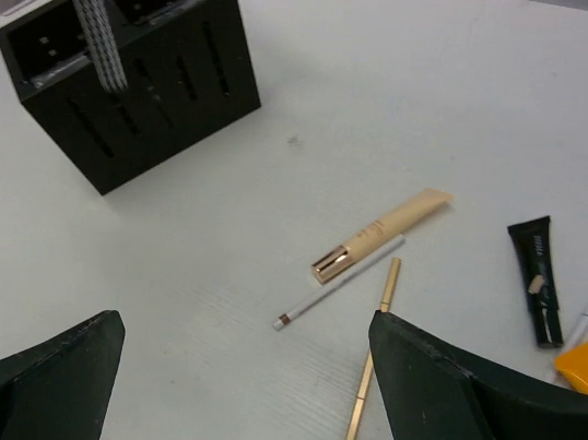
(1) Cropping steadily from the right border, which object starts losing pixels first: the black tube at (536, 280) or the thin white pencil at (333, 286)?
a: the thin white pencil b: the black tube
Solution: b: the black tube
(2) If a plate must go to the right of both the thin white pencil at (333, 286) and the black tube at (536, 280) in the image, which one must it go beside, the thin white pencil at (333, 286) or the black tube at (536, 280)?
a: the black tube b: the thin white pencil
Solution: a: the black tube
